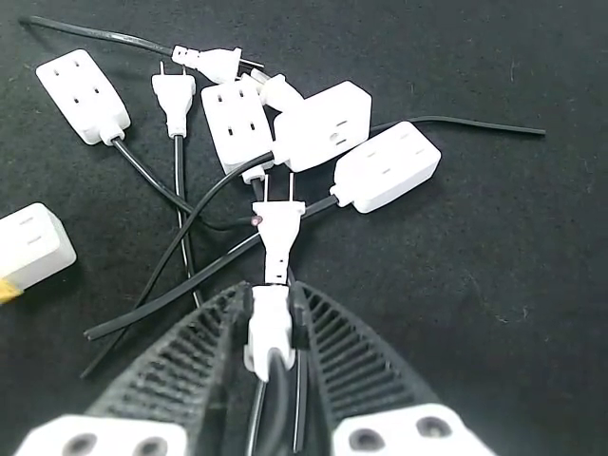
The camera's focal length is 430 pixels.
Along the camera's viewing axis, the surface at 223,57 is ten inches out.
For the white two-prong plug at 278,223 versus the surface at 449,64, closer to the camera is the white two-prong plug at 278,223.
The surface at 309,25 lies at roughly eleven inches from the camera.
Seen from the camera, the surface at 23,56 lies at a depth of eleven inches.
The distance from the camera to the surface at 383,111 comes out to ten inches.
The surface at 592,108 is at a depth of ten inches.
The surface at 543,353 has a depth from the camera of eight inches.
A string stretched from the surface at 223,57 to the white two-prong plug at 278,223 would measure four inches.
